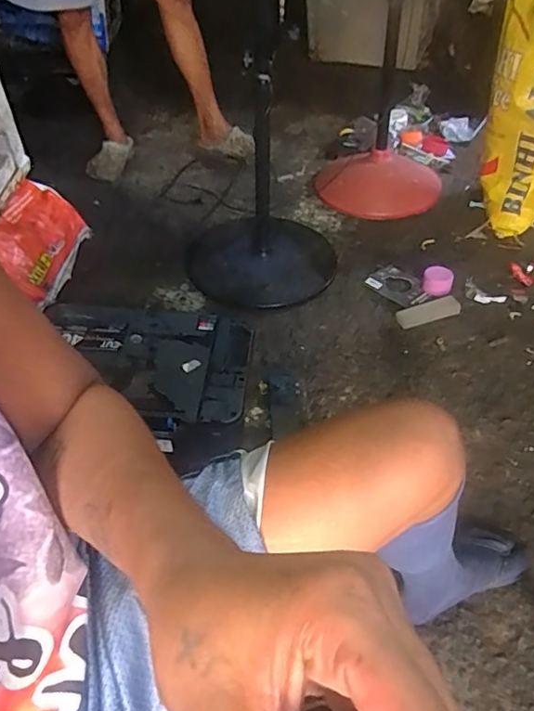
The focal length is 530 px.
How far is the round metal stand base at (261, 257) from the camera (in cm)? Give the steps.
Edge pixels: (186, 262), (337, 262)
True span: about 40.4 cm
Apparent span = 337 - 186 = 151 px
Distance = focal length * true span / apparent span = 530 * 40.4 / 151 = 141.8 cm
